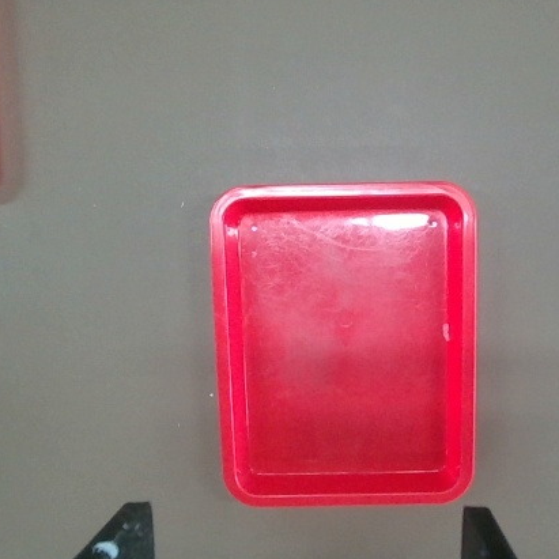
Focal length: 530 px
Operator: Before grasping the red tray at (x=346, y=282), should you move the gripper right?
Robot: Yep.
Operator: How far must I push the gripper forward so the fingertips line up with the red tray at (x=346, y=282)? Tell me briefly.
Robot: To be level with the red tray at (x=346, y=282), the gripper must still advance 0.404 m.
